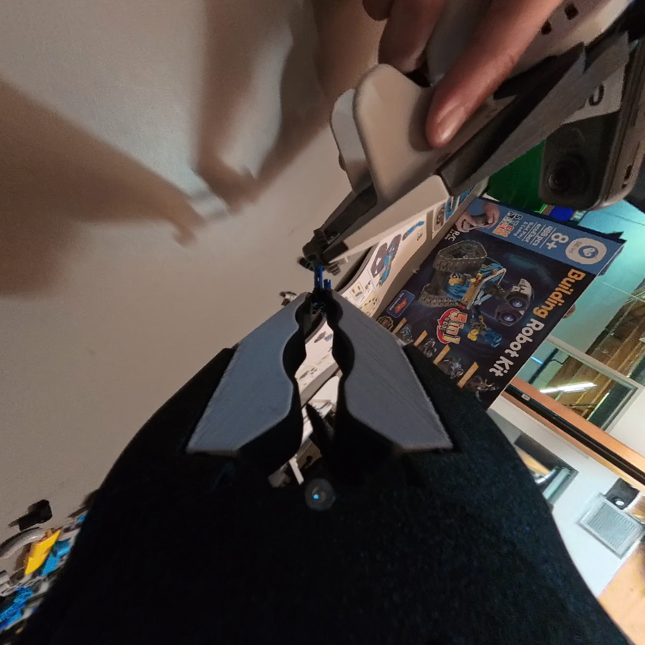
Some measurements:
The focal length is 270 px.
more remote of the spot at (x=106, y=115) and the spot at (x=85, y=258): the spot at (x=85, y=258)
farther object (the spot at (x=348, y=51) | the spot at (x=381, y=52)): the spot at (x=348, y=51)
the spot at (x=85, y=258) ↔ the spot at (x=126, y=361) distance: 7 centimeters
distance from the spot at (x=106, y=115) to the spot at (x=70, y=279): 7 centimeters
the spot at (x=126, y=361) depth estimate: 17 centimeters
